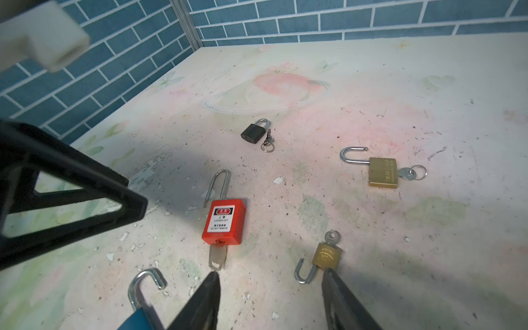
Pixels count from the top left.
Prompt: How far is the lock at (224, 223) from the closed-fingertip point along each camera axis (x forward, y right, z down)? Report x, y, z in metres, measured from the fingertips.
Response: [0.111, -0.047, 0.002]

